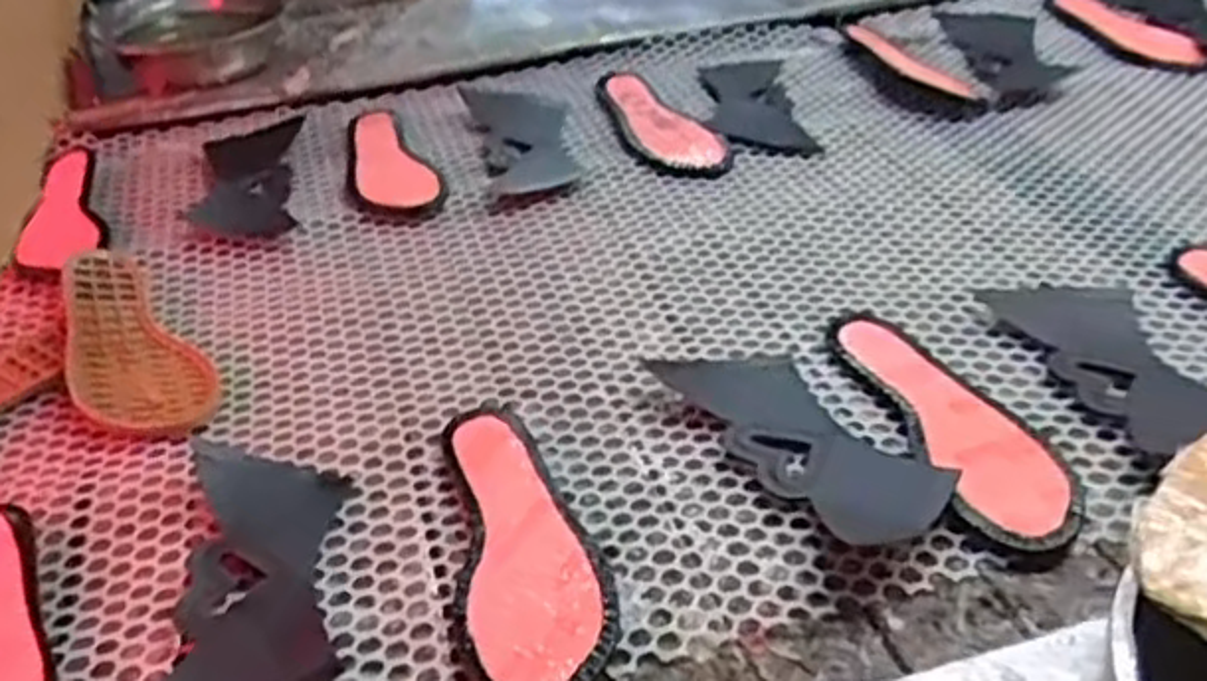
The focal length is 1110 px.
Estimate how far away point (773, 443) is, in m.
0.627
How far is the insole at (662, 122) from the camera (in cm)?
102.3
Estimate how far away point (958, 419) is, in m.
0.647
